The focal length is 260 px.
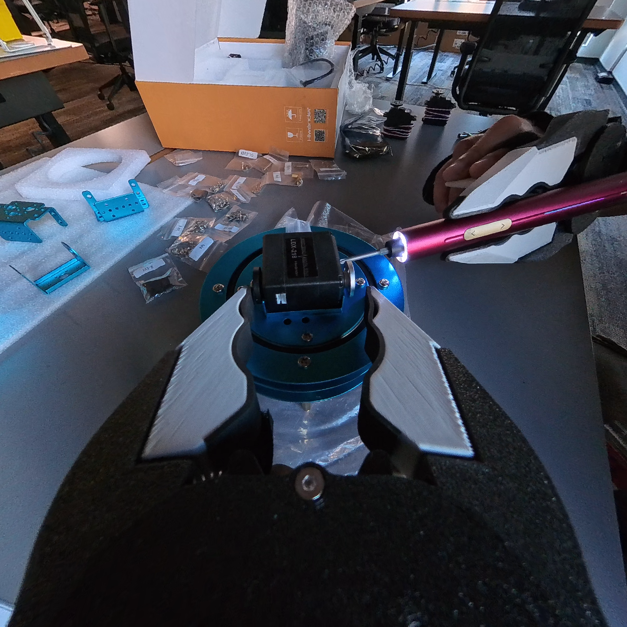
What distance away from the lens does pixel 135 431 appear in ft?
0.212

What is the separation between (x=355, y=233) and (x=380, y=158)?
0.657ft

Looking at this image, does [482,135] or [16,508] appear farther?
[482,135]

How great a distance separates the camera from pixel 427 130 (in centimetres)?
48.5

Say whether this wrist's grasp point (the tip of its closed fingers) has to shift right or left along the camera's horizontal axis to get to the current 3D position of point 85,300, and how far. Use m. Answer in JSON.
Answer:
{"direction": "left", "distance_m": 0.213}

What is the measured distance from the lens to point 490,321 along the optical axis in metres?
0.236

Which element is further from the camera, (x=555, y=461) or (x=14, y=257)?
(x=14, y=257)

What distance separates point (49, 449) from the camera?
17.3 cm

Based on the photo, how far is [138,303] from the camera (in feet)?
0.800

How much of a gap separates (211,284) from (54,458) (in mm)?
153

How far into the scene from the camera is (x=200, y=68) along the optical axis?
1.622ft

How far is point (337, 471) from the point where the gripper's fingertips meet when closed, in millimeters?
116

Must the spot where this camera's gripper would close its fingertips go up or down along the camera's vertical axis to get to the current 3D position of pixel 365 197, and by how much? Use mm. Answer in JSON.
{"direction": "up", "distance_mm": 140}

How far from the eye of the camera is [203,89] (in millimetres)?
364

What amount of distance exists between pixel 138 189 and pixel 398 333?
0.378 m

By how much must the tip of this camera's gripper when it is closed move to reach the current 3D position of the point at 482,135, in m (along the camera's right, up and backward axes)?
(0.138, 0.131, -0.063)

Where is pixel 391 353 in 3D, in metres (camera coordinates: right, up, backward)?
(0.026, -0.013, -0.089)

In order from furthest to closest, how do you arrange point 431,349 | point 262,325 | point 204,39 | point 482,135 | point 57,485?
point 204,39
point 482,135
point 57,485
point 262,325
point 431,349

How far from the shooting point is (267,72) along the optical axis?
46.1 centimetres

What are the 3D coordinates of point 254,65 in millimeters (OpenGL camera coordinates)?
(-115, 488, -518)

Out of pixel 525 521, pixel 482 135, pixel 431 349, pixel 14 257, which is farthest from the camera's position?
pixel 14 257

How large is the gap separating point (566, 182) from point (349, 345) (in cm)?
19.9

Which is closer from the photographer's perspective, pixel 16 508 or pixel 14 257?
pixel 16 508

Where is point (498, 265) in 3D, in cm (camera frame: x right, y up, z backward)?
(19.5, 5.0, -27.8)

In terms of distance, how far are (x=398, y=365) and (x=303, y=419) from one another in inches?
4.77

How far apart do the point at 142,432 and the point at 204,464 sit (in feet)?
0.058

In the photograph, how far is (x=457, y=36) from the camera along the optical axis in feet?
12.386
